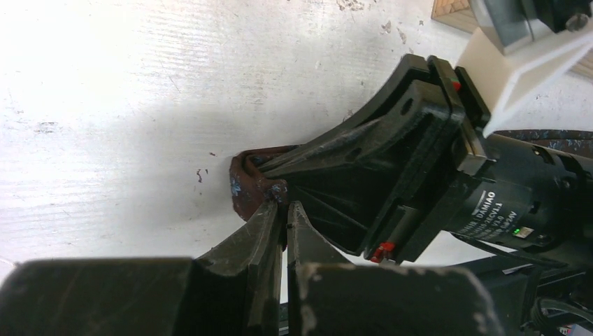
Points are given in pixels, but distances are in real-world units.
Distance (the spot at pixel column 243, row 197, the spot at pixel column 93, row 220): 0.094 metres
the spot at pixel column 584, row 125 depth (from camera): 0.353 metres
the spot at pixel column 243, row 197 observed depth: 0.160 metres
